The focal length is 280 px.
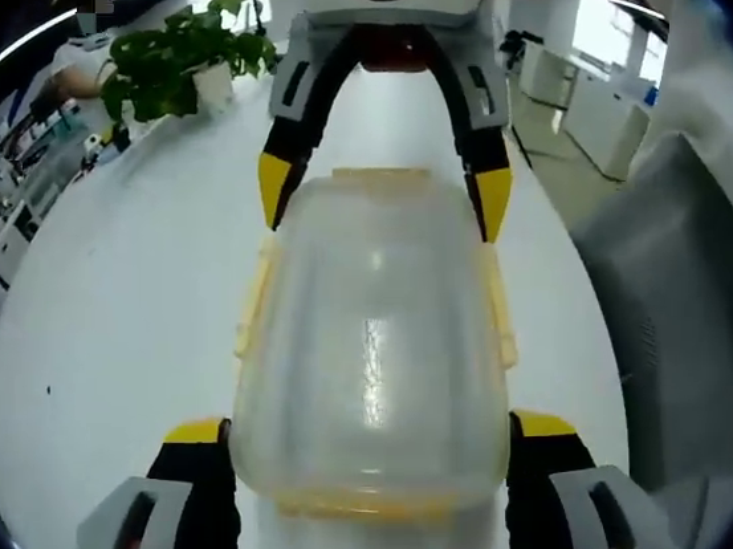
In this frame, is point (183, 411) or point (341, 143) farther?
point (341, 143)

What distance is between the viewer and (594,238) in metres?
0.212

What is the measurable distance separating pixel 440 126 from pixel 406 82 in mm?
229

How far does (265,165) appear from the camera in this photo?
0.144 m

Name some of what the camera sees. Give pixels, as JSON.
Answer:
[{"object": "white table", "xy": [110, 314]}, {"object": "clear container", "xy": [371, 341]}]

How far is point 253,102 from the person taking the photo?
1.527ft

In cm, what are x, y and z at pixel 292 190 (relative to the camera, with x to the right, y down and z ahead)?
(-4.4, -5.1, 15.9)

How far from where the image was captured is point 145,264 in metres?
0.232

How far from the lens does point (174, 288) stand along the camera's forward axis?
8.34 inches

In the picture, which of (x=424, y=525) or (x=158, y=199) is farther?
(x=158, y=199)

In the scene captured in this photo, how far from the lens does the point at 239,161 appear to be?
32.2 centimetres

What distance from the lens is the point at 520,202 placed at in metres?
0.258

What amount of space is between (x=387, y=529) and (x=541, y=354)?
0.510ft

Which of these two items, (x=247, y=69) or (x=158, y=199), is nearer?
(x=158, y=199)

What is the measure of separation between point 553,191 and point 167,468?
6.705ft

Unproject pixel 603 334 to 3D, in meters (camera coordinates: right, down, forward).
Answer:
(0.200, 0.048, 0.170)

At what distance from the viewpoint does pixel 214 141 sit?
37.4cm

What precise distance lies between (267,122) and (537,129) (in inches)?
103.95
